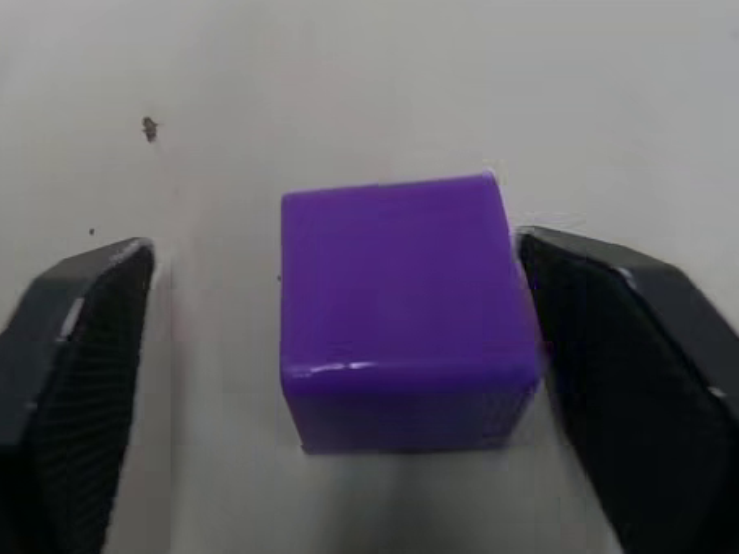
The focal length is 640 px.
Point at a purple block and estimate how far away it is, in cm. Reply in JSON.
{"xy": [401, 306], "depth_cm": 7.8}
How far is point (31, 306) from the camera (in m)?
0.074
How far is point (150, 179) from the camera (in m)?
0.127
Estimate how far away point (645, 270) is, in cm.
7.7
